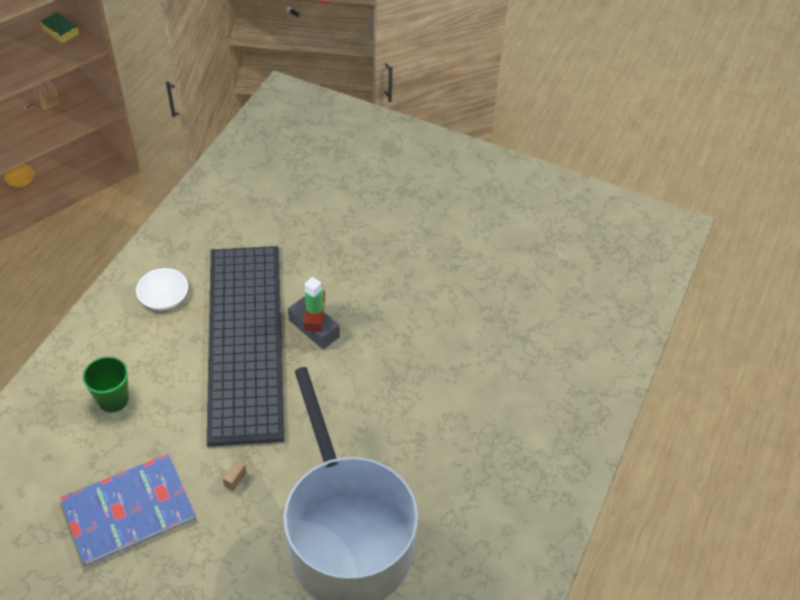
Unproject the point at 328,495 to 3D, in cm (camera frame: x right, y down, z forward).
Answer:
(-11.6, 31.6, 174.5)

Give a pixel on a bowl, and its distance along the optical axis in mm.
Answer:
(162, 289), 2020 mm

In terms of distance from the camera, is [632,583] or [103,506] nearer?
[103,506]

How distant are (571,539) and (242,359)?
646 millimetres

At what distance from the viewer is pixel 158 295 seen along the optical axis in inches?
79.17

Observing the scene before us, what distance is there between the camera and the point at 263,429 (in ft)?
5.973

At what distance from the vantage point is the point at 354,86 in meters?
3.281

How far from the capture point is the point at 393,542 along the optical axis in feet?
5.615

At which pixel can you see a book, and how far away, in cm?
(127, 509), 172.4 cm

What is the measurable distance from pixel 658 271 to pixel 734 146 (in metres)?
1.525

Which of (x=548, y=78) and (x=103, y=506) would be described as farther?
(x=548, y=78)

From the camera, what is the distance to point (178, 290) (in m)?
2.017

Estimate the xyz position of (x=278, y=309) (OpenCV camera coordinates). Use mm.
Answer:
(-224, 17, 1985)

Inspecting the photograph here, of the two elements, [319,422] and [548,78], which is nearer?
[319,422]

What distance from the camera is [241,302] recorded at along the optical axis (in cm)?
198.9

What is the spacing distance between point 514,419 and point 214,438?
0.513 metres

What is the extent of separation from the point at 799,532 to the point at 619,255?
96.7cm

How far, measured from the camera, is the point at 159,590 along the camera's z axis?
1656mm

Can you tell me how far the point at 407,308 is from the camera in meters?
2.012
